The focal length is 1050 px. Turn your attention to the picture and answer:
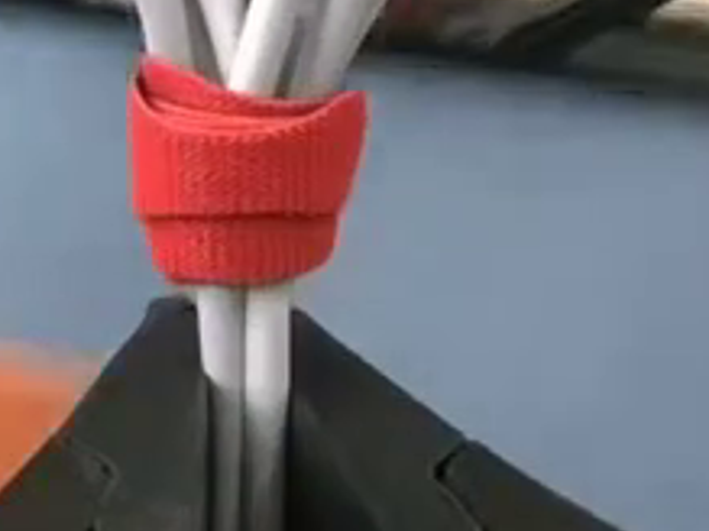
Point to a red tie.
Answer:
(247, 182)

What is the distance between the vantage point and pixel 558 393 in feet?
1.383

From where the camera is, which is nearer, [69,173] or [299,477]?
[299,477]

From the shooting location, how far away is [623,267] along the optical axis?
48.1 cm

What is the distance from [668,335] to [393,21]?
0.685 feet

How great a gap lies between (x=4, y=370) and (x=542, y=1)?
416 mm

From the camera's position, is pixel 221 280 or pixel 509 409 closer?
pixel 221 280

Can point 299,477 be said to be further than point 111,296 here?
No

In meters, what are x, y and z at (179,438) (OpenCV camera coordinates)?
(-0.012, 0.012, 0.074)

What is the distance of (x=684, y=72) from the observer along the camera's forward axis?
0.576 metres

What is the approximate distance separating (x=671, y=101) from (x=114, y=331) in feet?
1.108

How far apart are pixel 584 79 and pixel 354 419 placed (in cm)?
51.8

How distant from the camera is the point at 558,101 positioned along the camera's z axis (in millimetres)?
562

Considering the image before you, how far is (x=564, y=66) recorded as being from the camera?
0.567 metres

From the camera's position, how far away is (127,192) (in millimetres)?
441

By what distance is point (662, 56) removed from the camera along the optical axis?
1.911 ft

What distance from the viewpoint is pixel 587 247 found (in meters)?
0.486

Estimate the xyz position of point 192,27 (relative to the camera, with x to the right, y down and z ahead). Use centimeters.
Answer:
(-1.4, -2.0, 8.6)
